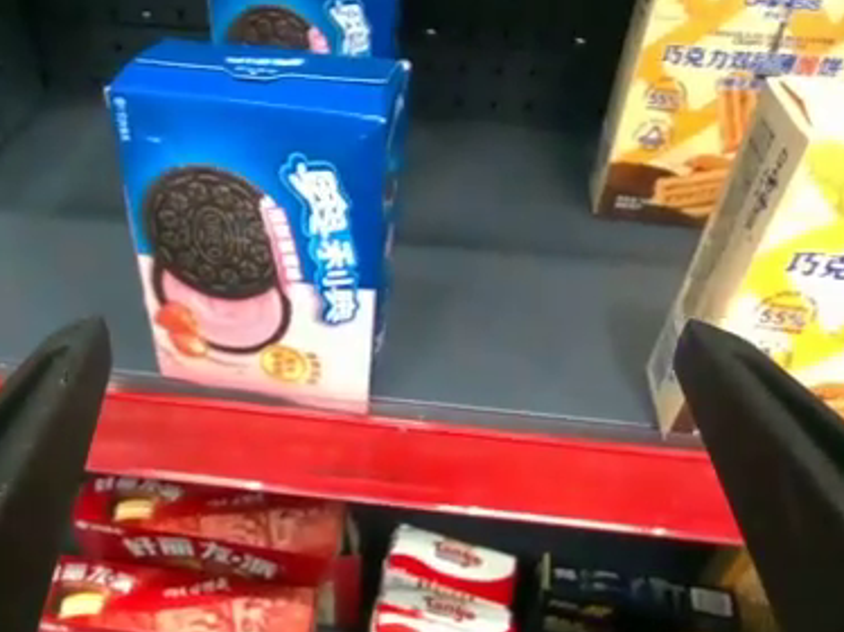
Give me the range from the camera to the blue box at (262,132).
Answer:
24.9 centimetres
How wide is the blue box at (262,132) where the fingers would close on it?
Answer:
10.1 centimetres
